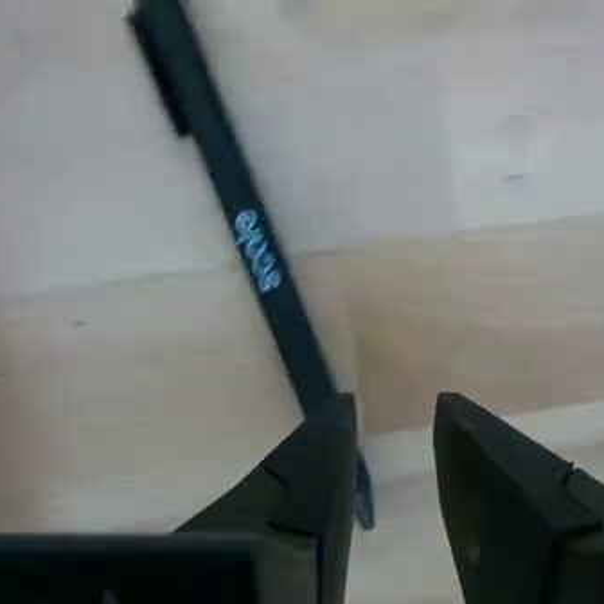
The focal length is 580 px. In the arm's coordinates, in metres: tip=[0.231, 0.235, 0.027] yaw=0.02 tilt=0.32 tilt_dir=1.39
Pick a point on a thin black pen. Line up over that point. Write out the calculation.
Thin black pen: pixel (243, 252)
Going straight down, the gripper lands at: (372, 399)
Gap right in the picture ≈ -0.030 m
Gap up in the picture ≈ 0.037 m
Picture right, in the arm's axes = (cos(yaw), sin(yaw)) = (cos(0.02), sin(0.02)) = (1.000, 0.020)
Picture up, in the arm's axes = (-sin(yaw), cos(yaw)) = (-0.020, 1.000)
Move = gap right × picture right + gap up × picture up = -0.030 × (1.000, 0.020) + 0.037 × (-0.020, 1.000) = (-0.031, 0.036) m
Goal = tip + move = (0.231, 0.235) + (-0.031, 0.036) = (0.200, 0.271) m
Distance to move = √((-0.031)² + 0.036²) = 0.048 m
Lined up before the move (within 0.02 m)? 0.048 ≥ 0.02, so no
